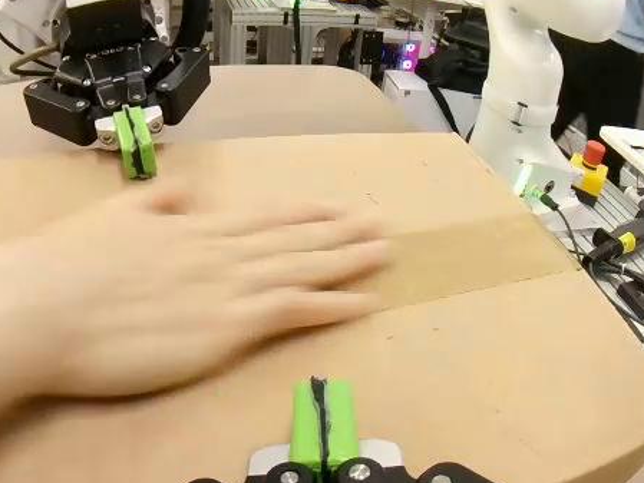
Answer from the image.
<question>Can you tell how far point x=332, y=251 is from the camera, in cm?</question>
<answer>21.8 cm</answer>
<question>Can you tell how far point x=505, y=166 is from the camera, in cm?</question>
<answer>71.4 cm</answer>
<question>Can you tell how far point x=512, y=76 is from the camera, in cm?</question>
<answer>65.4 cm</answer>
